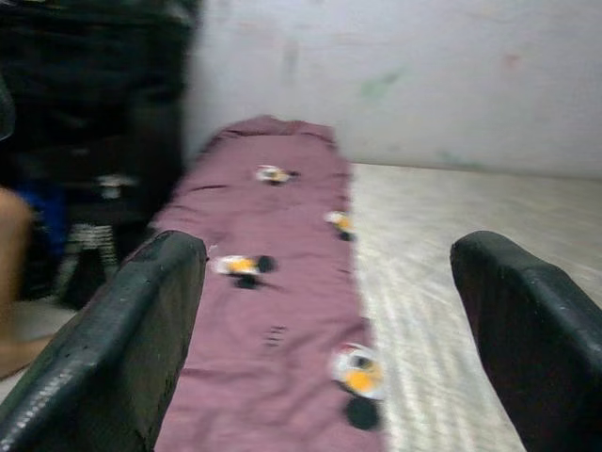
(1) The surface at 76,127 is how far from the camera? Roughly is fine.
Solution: Roughly 100 centimeters.
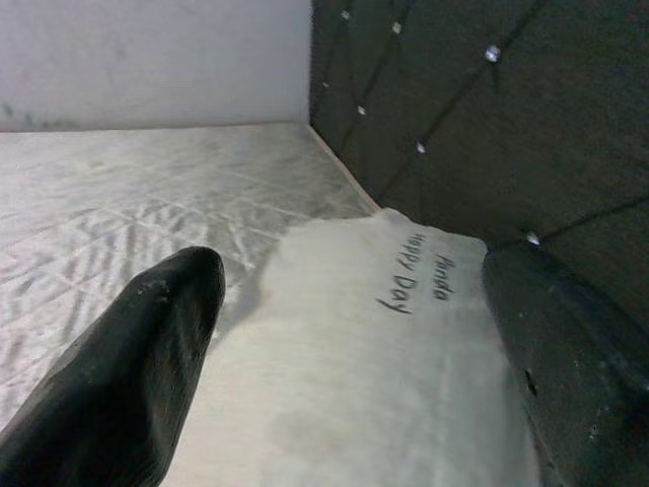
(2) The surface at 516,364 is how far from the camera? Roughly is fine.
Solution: Roughly 9 centimeters.
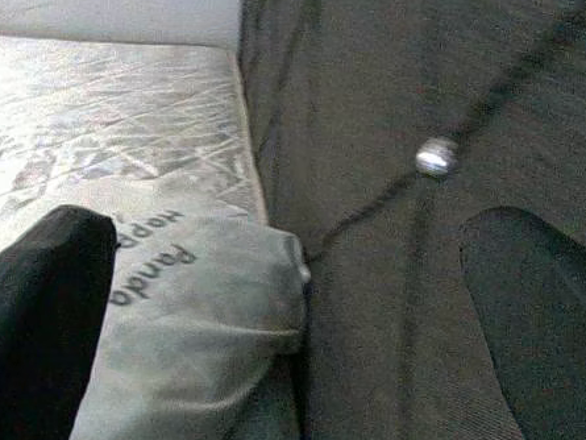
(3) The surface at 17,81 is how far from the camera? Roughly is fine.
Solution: Roughly 100 centimeters.
